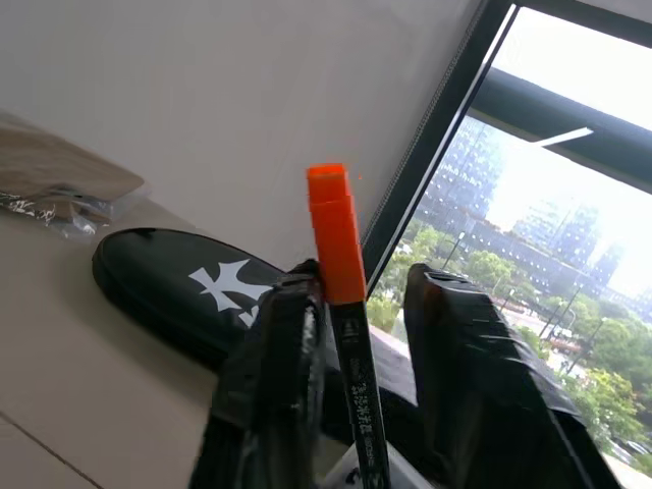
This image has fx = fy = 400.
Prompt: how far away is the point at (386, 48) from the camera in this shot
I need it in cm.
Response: Maybe 64.8 centimetres.

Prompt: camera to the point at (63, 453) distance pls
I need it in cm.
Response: It's roughly 18.1 centimetres from the lens.

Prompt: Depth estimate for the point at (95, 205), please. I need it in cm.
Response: 39.2 centimetres, roughly.

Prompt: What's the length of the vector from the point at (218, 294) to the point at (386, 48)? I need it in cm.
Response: The distance is about 52.2 centimetres.

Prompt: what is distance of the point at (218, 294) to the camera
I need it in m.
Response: Maybe 0.320 metres.

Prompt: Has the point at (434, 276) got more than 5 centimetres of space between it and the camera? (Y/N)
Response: Y

